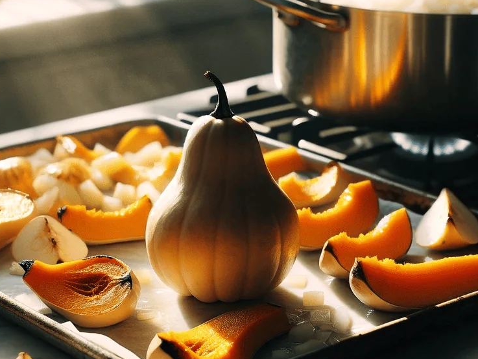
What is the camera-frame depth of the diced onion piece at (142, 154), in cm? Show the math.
Edge pixels: (128, 162), (162, 147)
Physical size parallel to the image plane ≈ 4.0 cm
Size in the image = √((162 - 128)² + (162 - 147)²) = 37 px
Focal length ≈ 1150 px
Depth = focal length × physical size / size in the image = 1150 × 4.0 / 37 = 124.3 cm
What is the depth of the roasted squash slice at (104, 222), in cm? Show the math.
Edge pixels: (57, 216), (152, 204)
Physical size parallel to the image plane ≈ 8.6 cm
Size in the image = √((152 - 57)² + (216 - 204)²) = 96 px
Depth = focal length × physical size / size in the image = 1150 × 8.6 / 96 = 103.0 cm
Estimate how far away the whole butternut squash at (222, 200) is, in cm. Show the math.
Edge pixels: (209, 71), (209, 302)
Physical size parallel to the image plane ≈ 17.5 cm
Size in the image = 302 - 71 = 231 px
Depth = focal length × physical size / size in the image = 1150 × 17.5 / 231 = 87.1 cm
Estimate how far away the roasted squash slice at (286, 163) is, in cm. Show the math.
Edge pixels: (267, 168), (300, 154)
Physical size parallel to the image plane ≈ 3.6 cm
Size in the image = √((300 - 267)² + (168 - 154)²) = 36 px
Depth = focal length × physical size / size in the image = 1150 × 3.6 / 36 = 115.0 cm
